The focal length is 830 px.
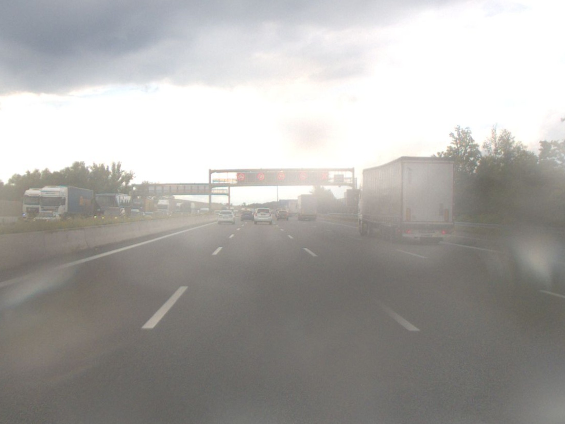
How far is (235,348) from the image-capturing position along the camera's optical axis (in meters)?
9.45

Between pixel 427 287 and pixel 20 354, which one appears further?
pixel 427 287

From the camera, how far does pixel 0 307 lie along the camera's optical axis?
42.8 ft

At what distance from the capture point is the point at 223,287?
17.0 m

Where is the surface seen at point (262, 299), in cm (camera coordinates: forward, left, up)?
(1470, 35, -147)

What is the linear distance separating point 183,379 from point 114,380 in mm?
620

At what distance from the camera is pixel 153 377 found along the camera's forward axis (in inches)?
303

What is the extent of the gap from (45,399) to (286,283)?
36.5 feet

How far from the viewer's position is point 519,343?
391 inches

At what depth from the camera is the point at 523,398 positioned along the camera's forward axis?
7.01 m

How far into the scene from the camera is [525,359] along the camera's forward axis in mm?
8875

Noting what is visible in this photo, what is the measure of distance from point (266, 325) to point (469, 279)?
374 inches

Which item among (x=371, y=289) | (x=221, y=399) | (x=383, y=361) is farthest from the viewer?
(x=371, y=289)

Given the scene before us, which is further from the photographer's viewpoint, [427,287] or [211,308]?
[427,287]

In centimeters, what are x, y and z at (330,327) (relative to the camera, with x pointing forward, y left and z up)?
(1115, -64, -147)

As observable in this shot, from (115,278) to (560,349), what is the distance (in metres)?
11.3

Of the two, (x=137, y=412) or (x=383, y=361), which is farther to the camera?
(x=383, y=361)

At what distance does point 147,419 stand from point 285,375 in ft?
6.60

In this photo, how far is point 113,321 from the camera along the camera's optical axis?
11.7 meters

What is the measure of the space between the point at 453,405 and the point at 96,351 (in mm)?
4130

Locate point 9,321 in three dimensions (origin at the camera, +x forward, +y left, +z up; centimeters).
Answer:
(1140, 377, -144)

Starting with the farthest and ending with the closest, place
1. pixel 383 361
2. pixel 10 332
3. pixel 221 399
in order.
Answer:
pixel 10 332, pixel 383 361, pixel 221 399

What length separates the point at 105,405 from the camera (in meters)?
6.56
